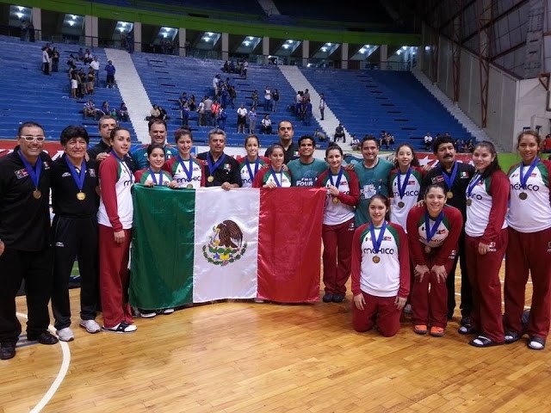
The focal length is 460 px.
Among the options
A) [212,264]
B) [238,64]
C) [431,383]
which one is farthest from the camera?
[238,64]

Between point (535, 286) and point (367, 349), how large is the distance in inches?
57.2

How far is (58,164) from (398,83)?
81.6 ft

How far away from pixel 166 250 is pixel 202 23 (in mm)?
23529

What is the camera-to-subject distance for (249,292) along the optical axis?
4.64 metres

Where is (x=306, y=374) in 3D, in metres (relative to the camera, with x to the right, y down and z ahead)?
(0.20, 1.12, 3.04)

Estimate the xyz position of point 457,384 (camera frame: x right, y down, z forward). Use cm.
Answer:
(117, 115, 294)

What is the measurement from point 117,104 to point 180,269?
14.5 m

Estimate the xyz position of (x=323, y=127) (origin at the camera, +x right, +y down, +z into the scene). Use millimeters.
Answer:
(2081, -3431, 19844)

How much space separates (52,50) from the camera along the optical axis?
1789cm

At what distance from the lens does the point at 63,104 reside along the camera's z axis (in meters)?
16.1

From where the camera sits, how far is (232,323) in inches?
158

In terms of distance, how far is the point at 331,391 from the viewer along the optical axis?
281 centimetres

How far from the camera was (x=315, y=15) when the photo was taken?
95.0ft

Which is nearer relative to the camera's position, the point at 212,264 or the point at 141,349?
the point at 141,349

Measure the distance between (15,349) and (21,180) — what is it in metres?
1.25

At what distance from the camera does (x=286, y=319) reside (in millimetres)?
4172

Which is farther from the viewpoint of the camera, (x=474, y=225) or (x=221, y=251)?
(x=221, y=251)

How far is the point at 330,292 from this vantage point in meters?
4.79

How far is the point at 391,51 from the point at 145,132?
61.3ft

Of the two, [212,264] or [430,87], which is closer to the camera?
[212,264]

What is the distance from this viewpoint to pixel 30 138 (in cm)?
325

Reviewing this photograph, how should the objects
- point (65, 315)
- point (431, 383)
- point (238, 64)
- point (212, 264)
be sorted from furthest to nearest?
1. point (238, 64)
2. point (212, 264)
3. point (65, 315)
4. point (431, 383)
